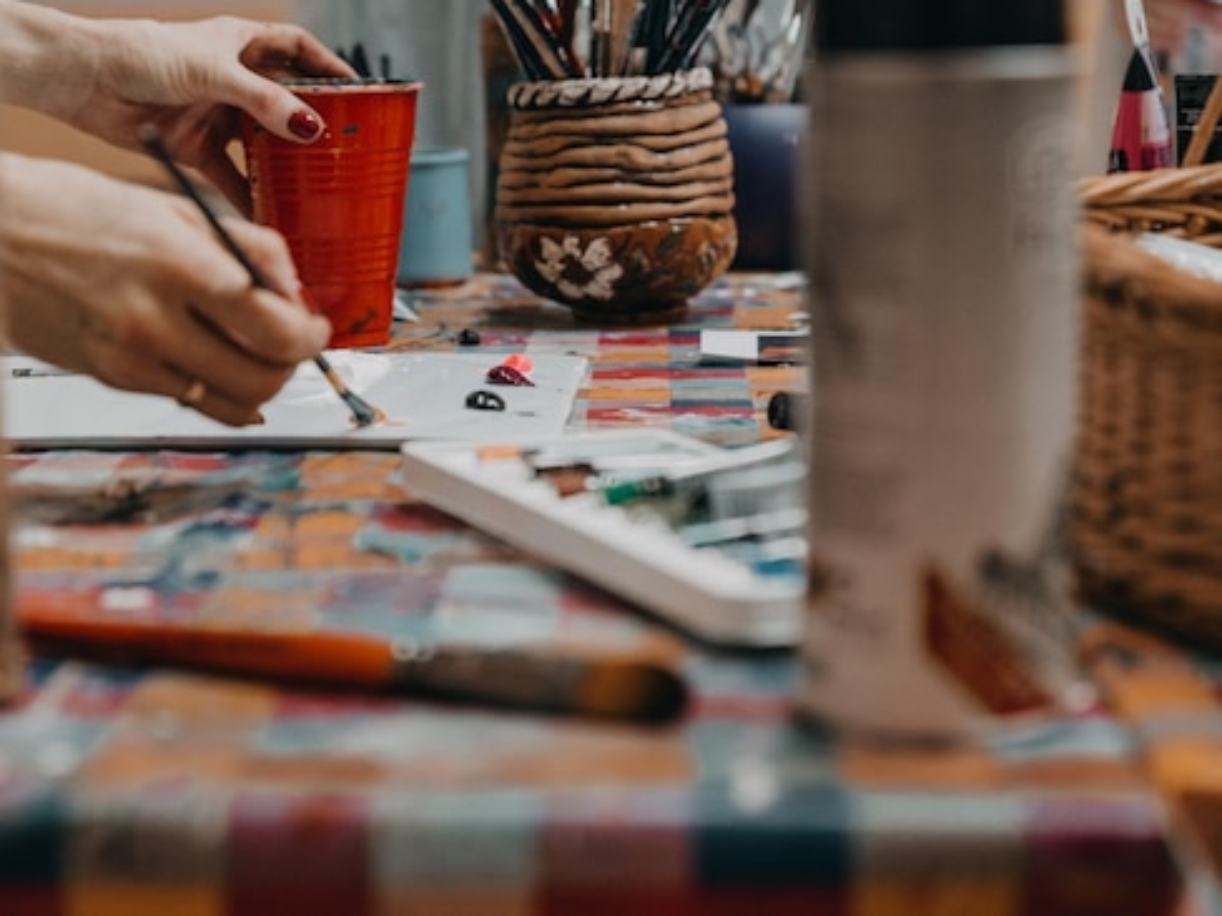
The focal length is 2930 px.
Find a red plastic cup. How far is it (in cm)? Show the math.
Pixel: (342, 199)
Edge pixels: (337, 79), (347, 347)
Size in pixels = √((347 - 337)² + (347 - 79)²) = 268 px
Real size ≈ 12.5 cm
Distance from the camera = focal length × real size / size in pixels = 2930 × 12.5 / 268 = 136.7 cm
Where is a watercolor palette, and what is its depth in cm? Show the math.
Pixel: (297, 402)
Edge pixels: (1, 417), (578, 387)
Size in pixels = √((578 - 1)² + (417 - 387)²) = 578 px
Real size ≈ 23.5 cm
Distance from the camera = focal length × real size / size in pixels = 2930 × 23.5 / 578 = 119.1 cm
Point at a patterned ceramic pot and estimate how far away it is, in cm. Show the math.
Pixel: (616, 194)
Edge pixels: (603, 79), (631, 322)
Size in pixels = √((631 - 603)² + (322 - 79)²) = 245 px
Real size ≈ 11.6 cm
Distance from the camera = focal length × real size / size in pixels = 2930 × 11.6 / 245 = 138.7 cm
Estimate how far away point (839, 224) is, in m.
0.83
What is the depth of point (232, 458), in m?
1.12
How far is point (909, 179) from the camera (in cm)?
81.4
